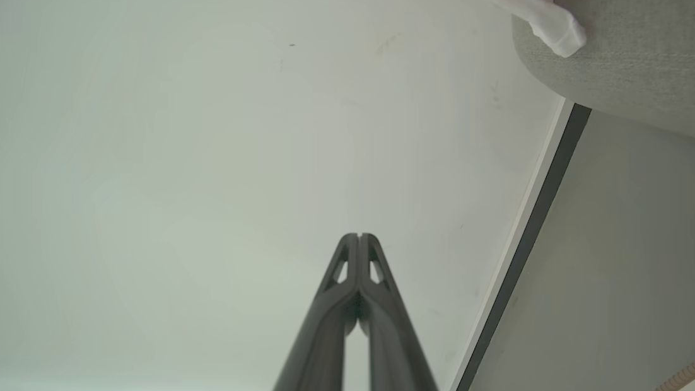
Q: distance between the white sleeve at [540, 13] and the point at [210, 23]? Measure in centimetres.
51.7 cm
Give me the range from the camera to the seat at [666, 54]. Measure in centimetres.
16.3 cm
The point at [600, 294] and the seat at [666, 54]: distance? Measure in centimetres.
52.7 cm
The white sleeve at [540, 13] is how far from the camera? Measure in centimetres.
20.5 cm
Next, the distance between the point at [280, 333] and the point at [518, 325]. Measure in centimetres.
63.0 cm
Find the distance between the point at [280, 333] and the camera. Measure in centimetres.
81.8 cm
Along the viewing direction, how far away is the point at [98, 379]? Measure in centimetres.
89.5 cm
